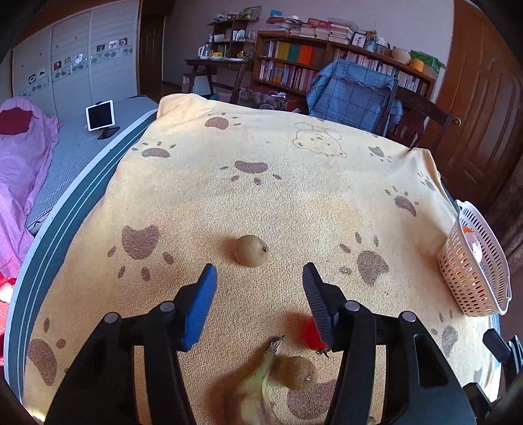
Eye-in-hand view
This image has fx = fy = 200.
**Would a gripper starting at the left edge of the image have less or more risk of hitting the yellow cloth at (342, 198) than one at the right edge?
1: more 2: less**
2

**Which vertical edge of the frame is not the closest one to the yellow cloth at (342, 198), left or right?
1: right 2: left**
2

